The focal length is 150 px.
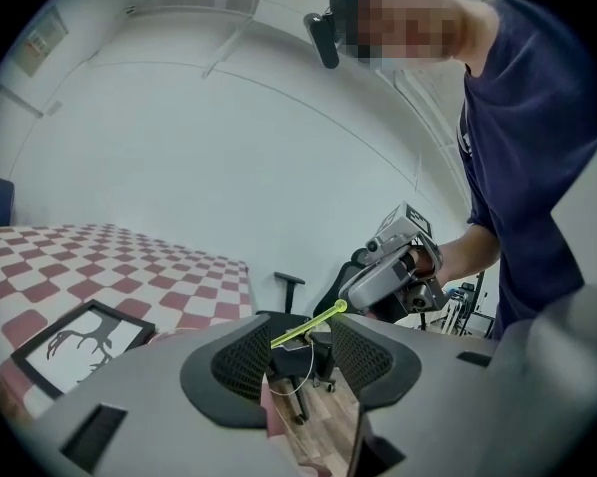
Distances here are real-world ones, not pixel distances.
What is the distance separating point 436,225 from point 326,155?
224.4cm

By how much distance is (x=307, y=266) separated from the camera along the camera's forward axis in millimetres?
1160

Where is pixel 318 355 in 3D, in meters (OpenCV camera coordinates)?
(0.099, 0.608, 0.663)

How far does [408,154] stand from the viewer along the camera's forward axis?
5.067 feet

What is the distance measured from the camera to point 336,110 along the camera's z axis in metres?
1.13

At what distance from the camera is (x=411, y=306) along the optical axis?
0.18m

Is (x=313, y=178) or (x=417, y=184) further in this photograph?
(x=417, y=184)

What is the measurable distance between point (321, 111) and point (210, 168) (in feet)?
3.42

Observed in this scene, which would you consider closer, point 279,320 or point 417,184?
point 279,320

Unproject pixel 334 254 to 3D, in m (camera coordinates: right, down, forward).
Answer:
(0.301, 0.135, 1.237)

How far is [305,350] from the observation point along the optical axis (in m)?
0.66

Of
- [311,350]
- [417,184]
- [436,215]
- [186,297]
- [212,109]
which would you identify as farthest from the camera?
[436,215]

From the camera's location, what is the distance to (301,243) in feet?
3.68

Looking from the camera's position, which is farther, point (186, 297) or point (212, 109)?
point (212, 109)

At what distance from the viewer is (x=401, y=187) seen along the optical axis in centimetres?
151.1

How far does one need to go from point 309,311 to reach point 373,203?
3.831 feet

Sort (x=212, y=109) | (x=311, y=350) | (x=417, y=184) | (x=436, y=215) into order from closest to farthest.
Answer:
1. (x=311, y=350)
2. (x=212, y=109)
3. (x=417, y=184)
4. (x=436, y=215)

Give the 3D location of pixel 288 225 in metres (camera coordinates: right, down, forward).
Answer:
(-0.072, -0.093, 1.074)

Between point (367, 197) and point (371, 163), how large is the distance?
367mm

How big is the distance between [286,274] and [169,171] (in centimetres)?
105.5

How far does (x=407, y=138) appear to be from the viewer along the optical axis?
1.53 meters

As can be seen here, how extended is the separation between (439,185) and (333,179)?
228.2 cm

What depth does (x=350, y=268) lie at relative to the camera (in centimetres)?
116.6
